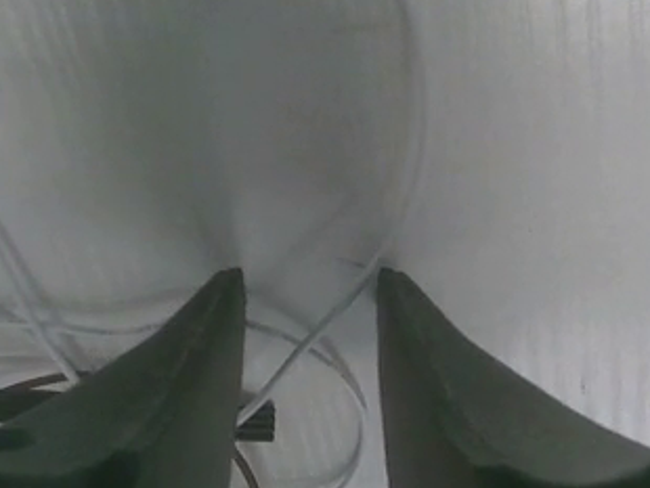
Question: What is the Euclidean distance between pixel (282, 212) and pixel (533, 430)?
Options: 84 millimetres | 210 millimetres | 132 millimetres | 53 millimetres
Answer: 84 millimetres

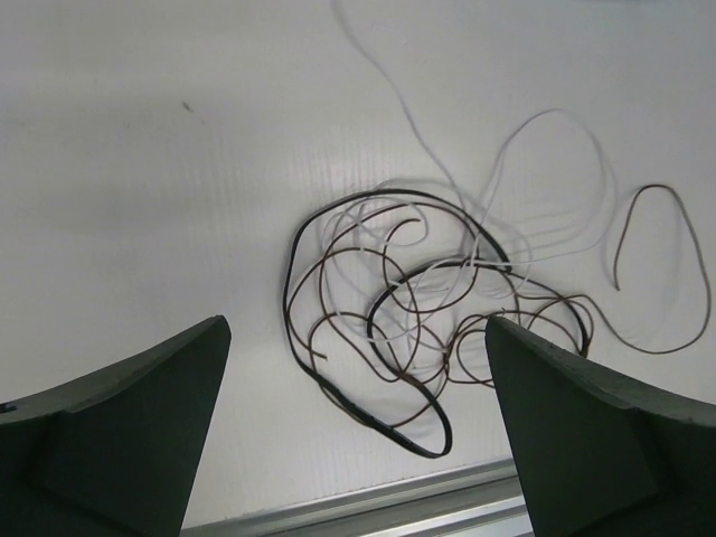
Question: What is the Euclidean distance between pixel (609, 132) and pixel (52, 341)?
Options: 387 millimetres | 792 millimetres
Answer: 387 millimetres

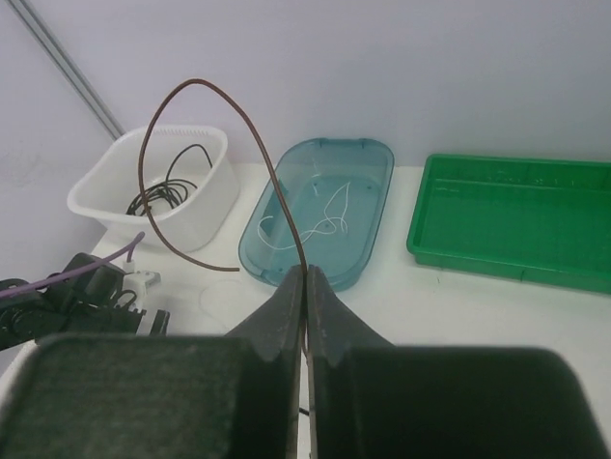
Question: What is the Euclidean distance between pixel (256, 331) and pixel (85, 292)?
Options: 524 millimetres | 153 millimetres | 283 millimetres | 968 millimetres
Answer: 524 millimetres

